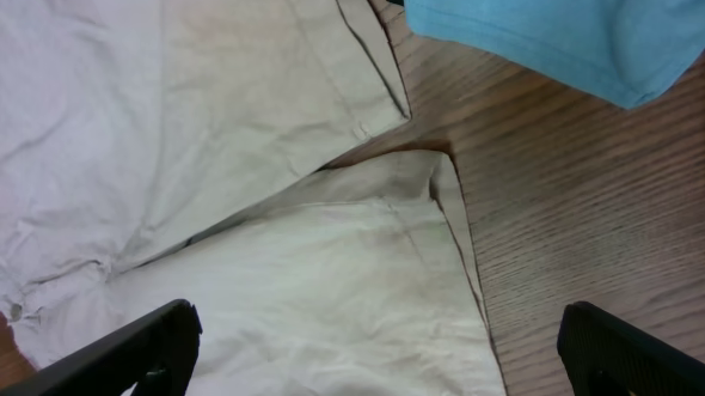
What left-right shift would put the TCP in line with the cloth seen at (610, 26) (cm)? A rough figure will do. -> Something like 11 centimetres to the right.
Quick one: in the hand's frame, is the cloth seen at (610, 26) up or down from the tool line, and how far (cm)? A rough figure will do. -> It's 6 centimetres up.
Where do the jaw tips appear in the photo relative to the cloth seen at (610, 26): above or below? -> The jaw tips appear below the cloth seen at (610, 26) in the photo.
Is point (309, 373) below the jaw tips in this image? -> Yes.
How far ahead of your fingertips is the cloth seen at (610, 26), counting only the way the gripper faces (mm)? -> Around 126 millimetres forward.
